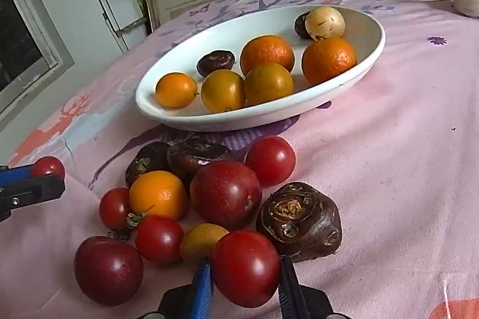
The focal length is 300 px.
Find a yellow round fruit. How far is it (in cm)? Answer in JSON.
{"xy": [269, 82], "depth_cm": 20.6}
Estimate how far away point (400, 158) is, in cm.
17.0
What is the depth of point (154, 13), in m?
1.339
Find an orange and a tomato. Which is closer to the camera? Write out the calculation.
Orange: pixel (267, 49), depth ~ 22.4 cm
Tomato: pixel (245, 261), depth ~ 11.1 cm
Depths: 11.1 < 22.4
Closer: tomato
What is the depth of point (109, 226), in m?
0.184
